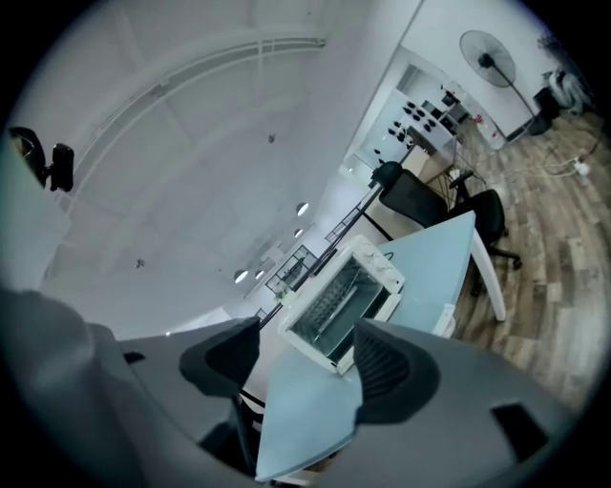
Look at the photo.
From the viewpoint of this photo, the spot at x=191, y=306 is 299.8 cm away.
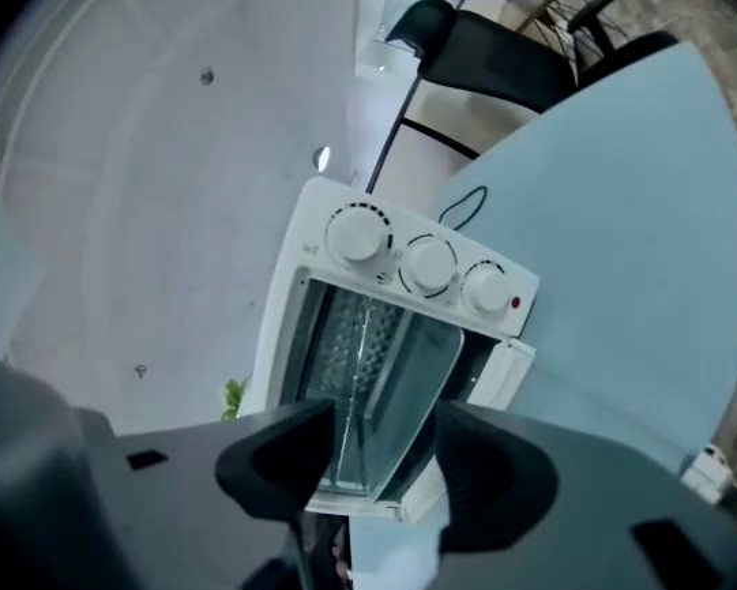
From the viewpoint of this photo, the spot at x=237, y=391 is 28.7 cm away.
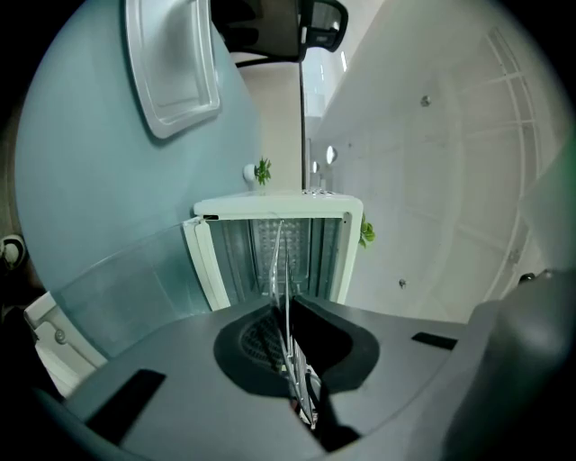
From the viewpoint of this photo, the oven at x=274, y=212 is 18.7 cm away.
